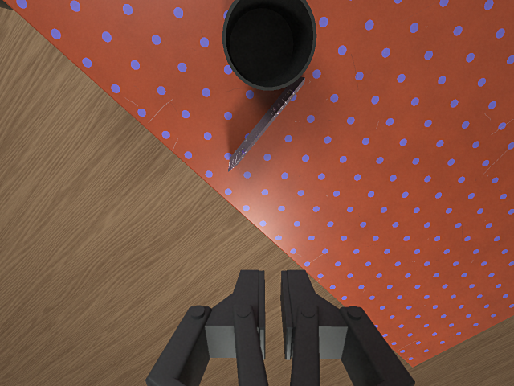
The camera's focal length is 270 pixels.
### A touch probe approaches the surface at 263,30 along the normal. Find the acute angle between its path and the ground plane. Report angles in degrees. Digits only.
90

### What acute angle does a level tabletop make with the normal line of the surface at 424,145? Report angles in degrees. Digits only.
90

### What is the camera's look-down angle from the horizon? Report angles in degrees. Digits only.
64

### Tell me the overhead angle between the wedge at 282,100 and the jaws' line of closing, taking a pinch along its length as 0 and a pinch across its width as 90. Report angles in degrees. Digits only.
50

